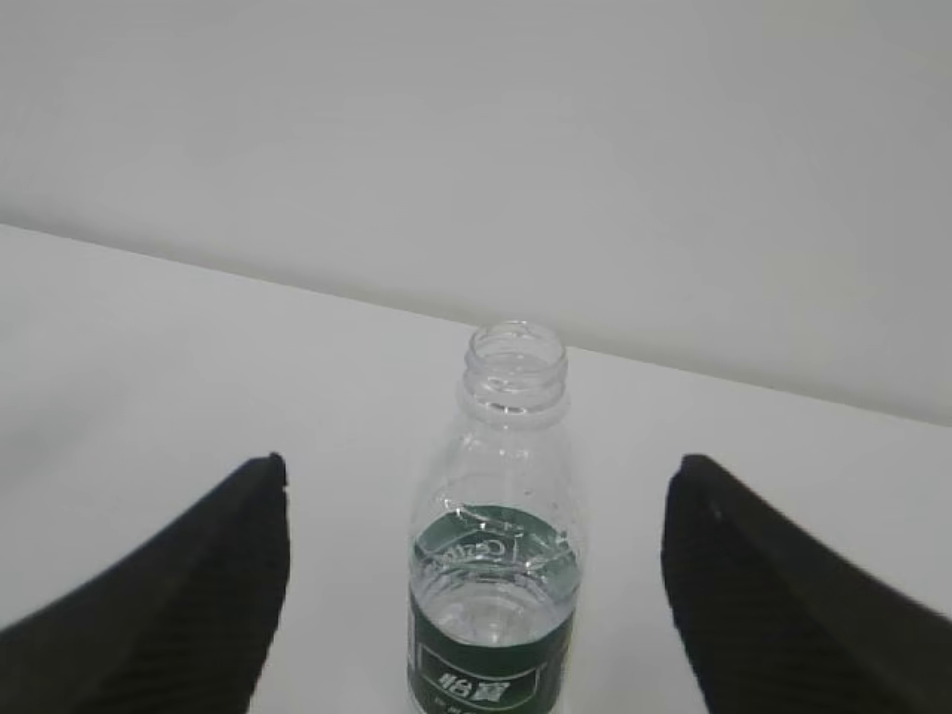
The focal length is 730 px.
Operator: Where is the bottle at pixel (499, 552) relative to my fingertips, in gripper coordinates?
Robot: right: 0.4 inches, down: 3.4 inches, forward: 3.2 inches
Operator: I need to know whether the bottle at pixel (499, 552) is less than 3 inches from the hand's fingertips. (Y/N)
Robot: N
